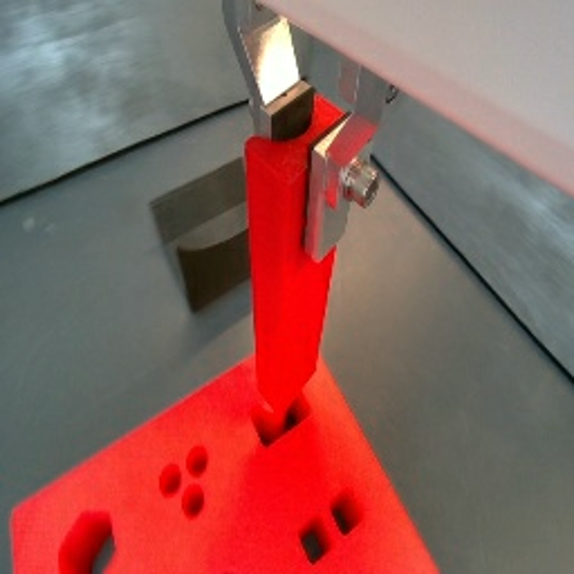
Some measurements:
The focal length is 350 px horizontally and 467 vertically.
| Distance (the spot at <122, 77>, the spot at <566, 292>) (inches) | 21 |
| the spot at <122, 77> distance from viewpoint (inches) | 18 |
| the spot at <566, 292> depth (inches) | 13 |
